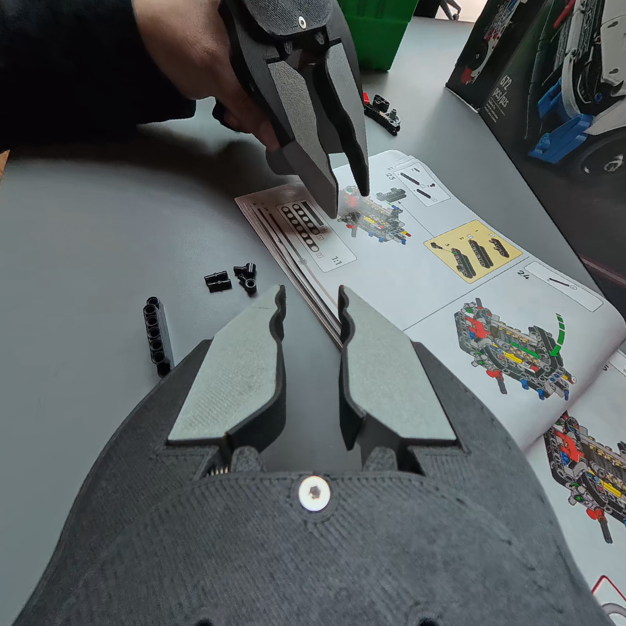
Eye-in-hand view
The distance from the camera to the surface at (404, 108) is 33.8 centimeters.
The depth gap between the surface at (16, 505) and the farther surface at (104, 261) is 6.2 centimeters.
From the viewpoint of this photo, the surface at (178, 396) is 7.3 centimeters away.
